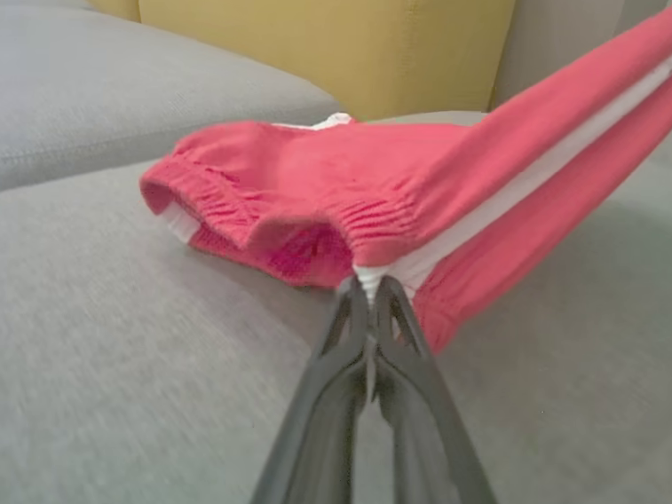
depth from camera for the yellow padded backrest near x=324, y=4
Seen from the camera, the yellow padded backrest near x=324, y=4 lies at a depth of 0.771 m.
If I'm looking through this camera, how far away is the point at x=43, y=485?
The estimated depth of the point at x=43, y=485 from the camera is 0.128 m.
what depth is the point at x=447, y=81 at
In this image, the depth of the point at x=447, y=81 is roughly 0.759 m.
Estimate how far the point at x=43, y=485 lies from the yellow padded backrest near x=324, y=4 in the physical scene.
The yellow padded backrest near x=324, y=4 and the point at x=43, y=485 sit about 0.822 m from each other.
Of the point at x=252, y=205 and the point at x=567, y=277, which has the smaller depth?
Between the point at x=252, y=205 and the point at x=567, y=277, the lens is nearest to the point at x=252, y=205.
